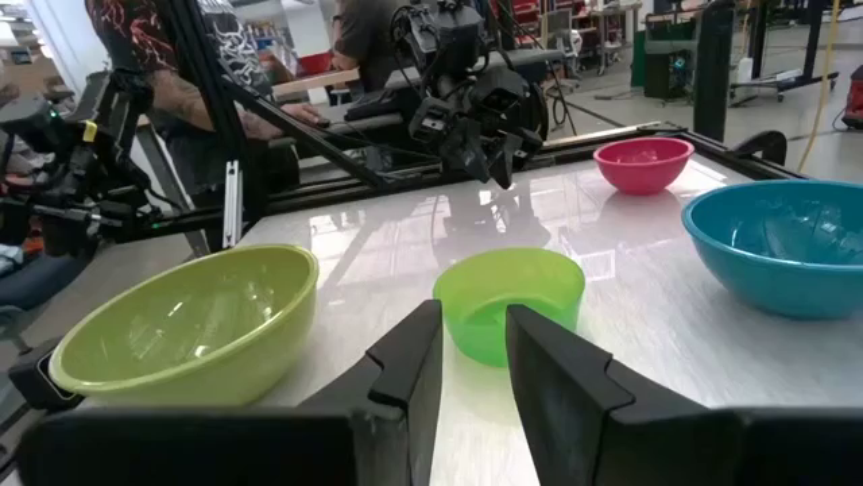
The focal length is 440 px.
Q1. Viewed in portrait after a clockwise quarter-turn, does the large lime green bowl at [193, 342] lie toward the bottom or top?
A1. Top.

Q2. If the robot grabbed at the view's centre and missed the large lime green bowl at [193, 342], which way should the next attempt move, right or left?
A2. Left.

